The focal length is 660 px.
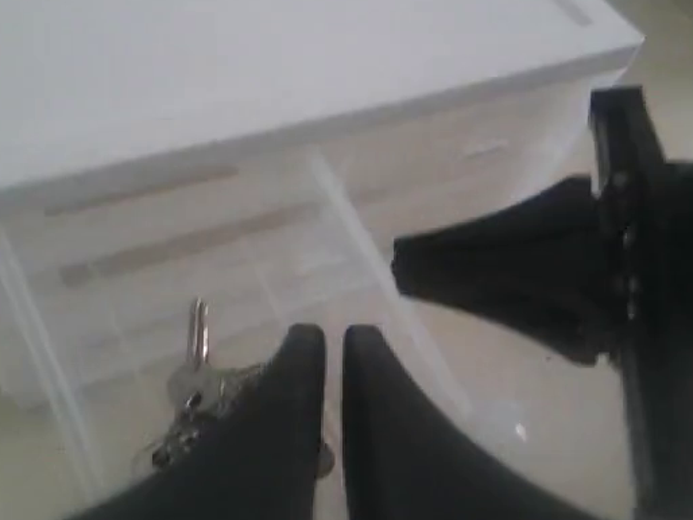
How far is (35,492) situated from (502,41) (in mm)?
365

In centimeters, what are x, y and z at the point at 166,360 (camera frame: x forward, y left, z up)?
(45.2, 12.1, -6.7)

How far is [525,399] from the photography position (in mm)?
481

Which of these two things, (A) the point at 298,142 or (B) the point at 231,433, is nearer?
(B) the point at 231,433

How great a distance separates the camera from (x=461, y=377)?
19.00 inches

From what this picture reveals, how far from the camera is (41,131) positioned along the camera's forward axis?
259 millimetres

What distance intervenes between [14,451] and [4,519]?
0.126 feet

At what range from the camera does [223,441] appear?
0.252 feet

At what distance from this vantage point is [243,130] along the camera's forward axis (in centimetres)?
27.4

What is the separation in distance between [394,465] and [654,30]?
831mm

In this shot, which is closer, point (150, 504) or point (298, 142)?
point (150, 504)

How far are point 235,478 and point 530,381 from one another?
451 mm

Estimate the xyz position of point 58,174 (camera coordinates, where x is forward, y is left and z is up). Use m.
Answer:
(0.248, 0.108, 0.032)

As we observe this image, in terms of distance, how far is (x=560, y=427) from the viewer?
473 millimetres

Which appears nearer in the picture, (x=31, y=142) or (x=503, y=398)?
(x=31, y=142)

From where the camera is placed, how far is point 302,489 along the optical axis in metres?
0.064

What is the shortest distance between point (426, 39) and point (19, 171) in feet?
0.648

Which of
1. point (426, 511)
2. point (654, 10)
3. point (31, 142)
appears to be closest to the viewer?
point (426, 511)

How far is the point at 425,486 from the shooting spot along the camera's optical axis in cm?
6.4

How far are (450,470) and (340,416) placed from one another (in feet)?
0.119

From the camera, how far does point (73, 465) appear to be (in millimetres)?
411

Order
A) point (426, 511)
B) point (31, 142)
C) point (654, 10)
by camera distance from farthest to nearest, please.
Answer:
point (654, 10) → point (31, 142) → point (426, 511)

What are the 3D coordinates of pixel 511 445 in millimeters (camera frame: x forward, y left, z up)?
(461, -112, -125)
